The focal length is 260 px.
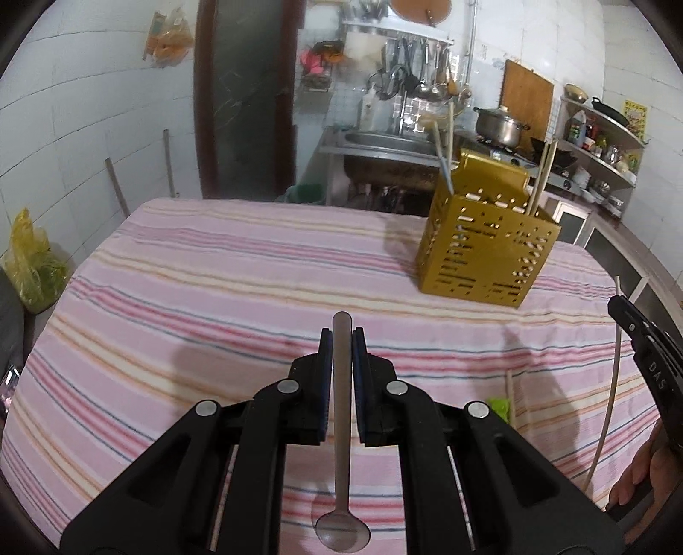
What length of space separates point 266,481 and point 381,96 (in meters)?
1.491

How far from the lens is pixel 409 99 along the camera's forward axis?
1.163m

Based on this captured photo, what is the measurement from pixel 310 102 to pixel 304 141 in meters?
0.240

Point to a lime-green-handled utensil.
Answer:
(498, 408)

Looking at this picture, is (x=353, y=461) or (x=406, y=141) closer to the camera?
(x=353, y=461)

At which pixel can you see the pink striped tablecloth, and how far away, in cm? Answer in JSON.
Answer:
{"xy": [214, 273], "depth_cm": 29.5}

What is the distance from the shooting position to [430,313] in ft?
0.925

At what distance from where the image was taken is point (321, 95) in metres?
1.215

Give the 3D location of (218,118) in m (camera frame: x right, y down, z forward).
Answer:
(-0.749, -0.938, 1.278)

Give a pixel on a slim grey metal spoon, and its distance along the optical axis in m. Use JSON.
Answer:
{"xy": [342, 427], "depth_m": 0.100}

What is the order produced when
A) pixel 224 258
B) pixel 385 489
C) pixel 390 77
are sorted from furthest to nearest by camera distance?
pixel 390 77 > pixel 224 258 > pixel 385 489

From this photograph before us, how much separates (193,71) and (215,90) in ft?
0.737

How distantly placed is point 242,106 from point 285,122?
0.290m

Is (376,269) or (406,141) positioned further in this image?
(406,141)

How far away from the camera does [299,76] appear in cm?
114.5

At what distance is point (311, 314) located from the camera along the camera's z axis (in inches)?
10.52

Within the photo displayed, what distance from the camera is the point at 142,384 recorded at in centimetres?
17.3

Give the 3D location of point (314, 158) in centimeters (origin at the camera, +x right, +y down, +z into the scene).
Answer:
(-15.8, -67.1, 145.5)

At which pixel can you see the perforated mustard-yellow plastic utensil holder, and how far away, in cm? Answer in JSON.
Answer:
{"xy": [487, 252], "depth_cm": 26.3}

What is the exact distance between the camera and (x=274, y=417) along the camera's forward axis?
0.060m

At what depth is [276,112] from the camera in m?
1.288
